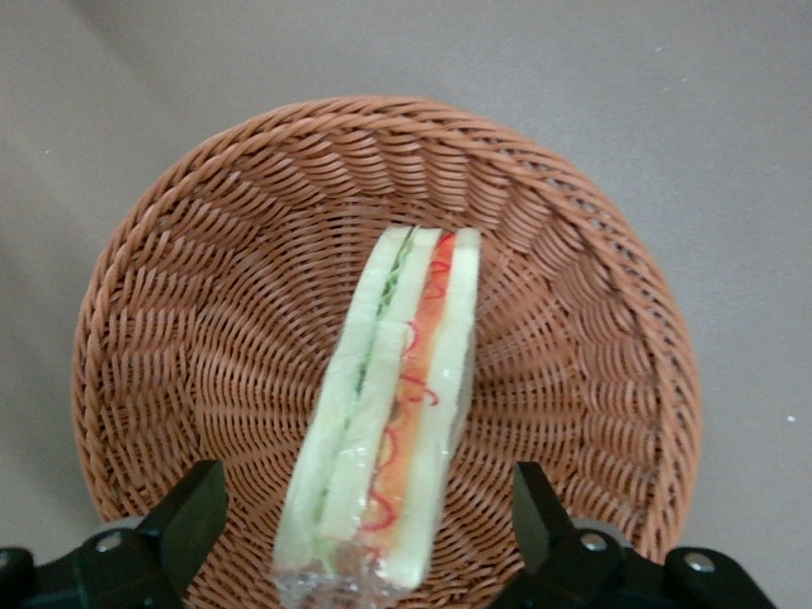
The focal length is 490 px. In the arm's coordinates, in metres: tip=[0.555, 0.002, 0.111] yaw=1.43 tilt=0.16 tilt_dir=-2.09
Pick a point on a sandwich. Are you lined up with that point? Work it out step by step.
Sandwich: at (392, 419)
Going straight down, the gripper lands at: (372, 468)
Error right in the image ≈ 0.005 m
Error up in the image ≈ 0.014 m
Image right, in the arm's axes = (cos(yaw), sin(yaw)) = (cos(1.43), sin(1.43)) = (0.140, 0.990)
Image up, in the arm's axes = (-sin(yaw), cos(yaw)) = (-0.990, 0.140)
Move = error right · image right + error up · image up = 0.005 · (0.140, 0.990) + 0.014 · (-0.990, 0.140) = (-0.013, 0.007) m
Goal = tip + move = (0.555, 0.002) + (-0.013, 0.007) = (0.542, 0.009) m
Length of the move = √((-0.013)² + 0.007²) = 0.015 m
Lined up (within 0.02 m)? 0.015 < 0.02, so yes
